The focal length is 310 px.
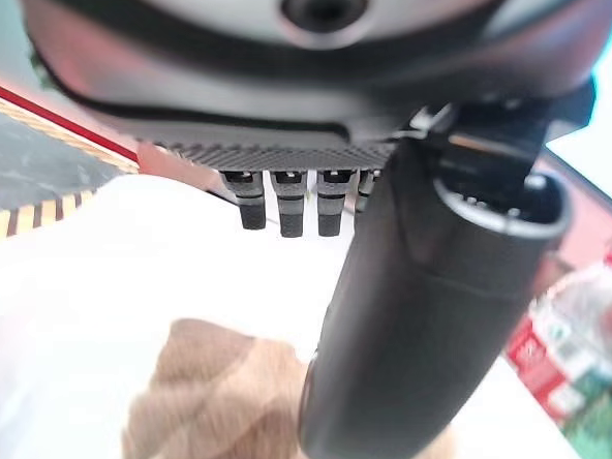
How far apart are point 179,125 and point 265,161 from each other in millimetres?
25

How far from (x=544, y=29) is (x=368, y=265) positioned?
49 millimetres

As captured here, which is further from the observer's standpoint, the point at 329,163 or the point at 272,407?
the point at 272,407

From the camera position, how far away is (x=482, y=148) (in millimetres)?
52

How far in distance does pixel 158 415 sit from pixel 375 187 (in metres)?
0.141

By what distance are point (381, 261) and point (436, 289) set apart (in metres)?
0.012

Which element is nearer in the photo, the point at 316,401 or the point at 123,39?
the point at 123,39

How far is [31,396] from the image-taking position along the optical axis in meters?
0.129

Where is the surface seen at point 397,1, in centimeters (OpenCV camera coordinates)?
(1.2, -3.0, 4.3)

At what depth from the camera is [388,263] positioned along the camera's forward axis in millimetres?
65

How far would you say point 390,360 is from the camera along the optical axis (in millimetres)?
70

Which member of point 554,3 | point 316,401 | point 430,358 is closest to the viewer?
point 554,3

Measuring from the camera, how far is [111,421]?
0.448 ft

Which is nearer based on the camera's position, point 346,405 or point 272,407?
point 346,405

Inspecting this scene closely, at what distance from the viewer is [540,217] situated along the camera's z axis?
56mm

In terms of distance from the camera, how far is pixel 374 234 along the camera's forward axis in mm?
69

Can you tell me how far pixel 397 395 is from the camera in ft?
0.244

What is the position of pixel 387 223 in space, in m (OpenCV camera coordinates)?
(0.017, -0.001, 0.065)

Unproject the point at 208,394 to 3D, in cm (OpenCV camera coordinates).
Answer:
(-4.7, 7.9, 14.8)

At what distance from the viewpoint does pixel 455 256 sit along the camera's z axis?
56mm

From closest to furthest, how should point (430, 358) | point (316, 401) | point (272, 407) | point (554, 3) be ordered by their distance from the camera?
point (554, 3)
point (430, 358)
point (316, 401)
point (272, 407)

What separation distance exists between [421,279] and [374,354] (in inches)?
0.91
